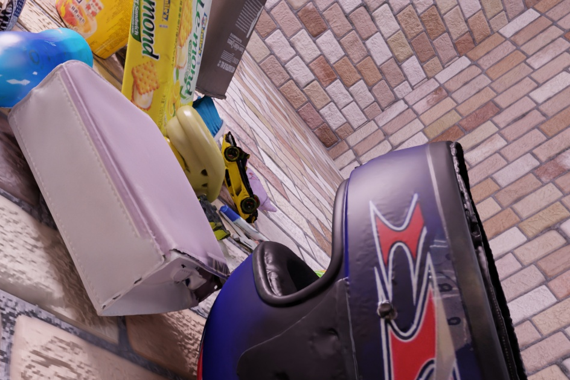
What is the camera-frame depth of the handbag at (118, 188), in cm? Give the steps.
Edges: (58, 65), (172, 312)
True size parallel to the image plane ~ 23.3 cm
Size in the image = sqrt((172 - 58)**2 + (312 - 65)**2) = 272 px
Focal length ~ 550 px
Distance = focal length * true size / size in the image = 550 * 23.3 / 272 = 47.1 cm
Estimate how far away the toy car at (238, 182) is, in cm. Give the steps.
Edges: (228, 131), (249, 223)
True size parallel to the image plane ~ 15.3 cm
Size in the image = sqrt((249 - 228)**2 + (223 - 131)**2) = 94 px
Distance = focal length * true size / size in the image = 550 * 15.3 / 94 = 89.5 cm
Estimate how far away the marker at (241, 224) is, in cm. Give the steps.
Edges: (221, 206), (262, 240)
True size parallel to the image plane ~ 8.6 cm
Size in the image = sqrt((262 - 221)**2 + (240 - 206)**2) = 53 px
Distance = focal length * true size / size in the image = 550 * 8.6 / 53 = 89.2 cm
